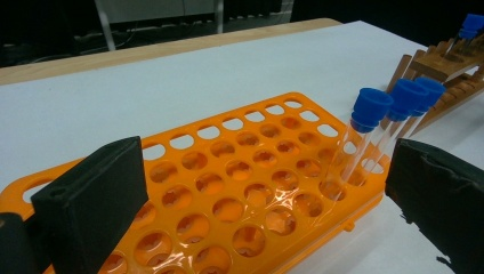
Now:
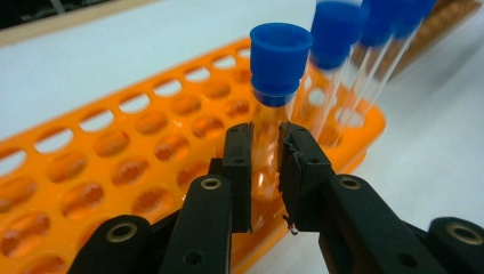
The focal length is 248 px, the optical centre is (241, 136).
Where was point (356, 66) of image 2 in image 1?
[383, 131]
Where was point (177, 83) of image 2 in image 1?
[239, 121]
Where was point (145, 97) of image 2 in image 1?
[216, 128]
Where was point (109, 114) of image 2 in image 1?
[190, 138]
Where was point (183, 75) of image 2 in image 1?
[244, 115]
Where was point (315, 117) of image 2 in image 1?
[347, 162]
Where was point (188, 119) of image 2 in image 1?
[250, 150]
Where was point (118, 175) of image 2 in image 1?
[199, 184]
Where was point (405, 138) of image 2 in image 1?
hidden
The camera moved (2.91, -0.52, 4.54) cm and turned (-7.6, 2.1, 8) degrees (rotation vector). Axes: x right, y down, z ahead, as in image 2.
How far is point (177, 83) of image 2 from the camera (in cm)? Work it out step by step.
In image 1: (239, 121)
Lens distortion: small
Without the rotation = (239, 121) rotated by (7.6, -2.1, -8) degrees = (225, 89)
Shift in x = 225 - 177 = 48 px
Pixels from centre = 225 - 241 = -16 px
Depth = (focal length * move right - pixels from centre * move ahead) / shift = (248 * 2.91 - (-16) * 4.54) / 48 = (721.68 - (-72.64)) / 48 = 794.32 / 48 = 16.5 cm
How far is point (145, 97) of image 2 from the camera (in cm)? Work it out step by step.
In image 1: (216, 128)
Lens distortion: small
Without the rotation = (216, 128) rotated by (7.6, -2.1, -8) degrees = (203, 99)
Shift in x = 203 - 145 = 58 px
Pixels from centre = 203 - 241 = -38 px
Depth = (focal length * move right - pixels from centre * move ahead) / shift = (248 * 2.91 - (-38) * 4.54) / 58 = (721.68 - (-172.52)) / 58 = 894.2 / 58 = 15.4 cm
